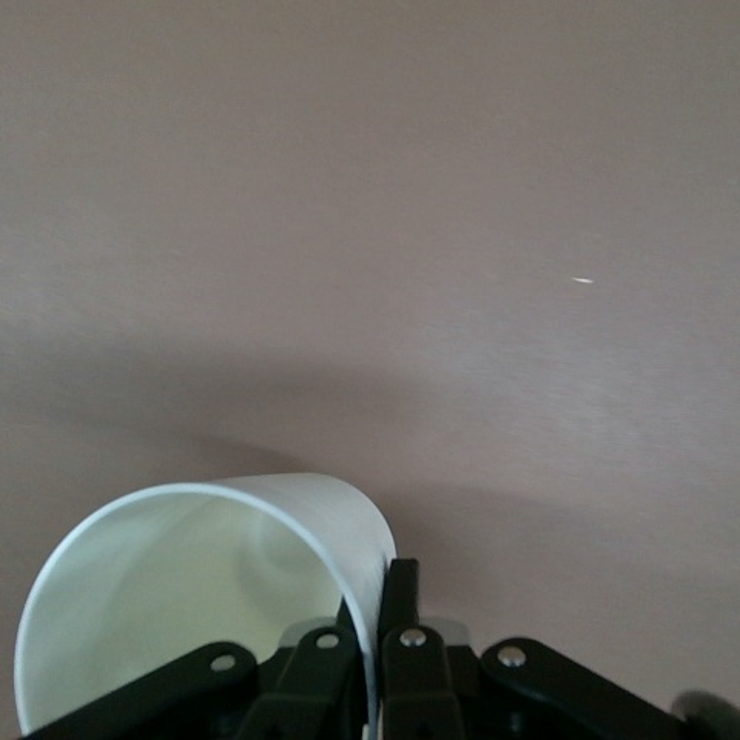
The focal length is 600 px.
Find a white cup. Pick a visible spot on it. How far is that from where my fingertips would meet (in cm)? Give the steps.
Where the fingertips would meet: at (383, 589), depth: about 16.4 cm
White cup: at (181, 566), depth: about 17.8 cm
Forward = object depth - fingertip depth = 17.8 - 16.4 = 1.4 cm
Right of the fingertips: about -6.2 cm
Down from the fingertips: about -0.2 cm
Straight-line distance = sqrt(forward^2 + right^2 + down^2) = sqrt(1.4^2 + (-6.2)^2 + (-0.2)^2) = 6.4 cm
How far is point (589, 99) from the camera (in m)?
0.26
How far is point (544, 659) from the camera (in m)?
0.11
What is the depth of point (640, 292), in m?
0.25
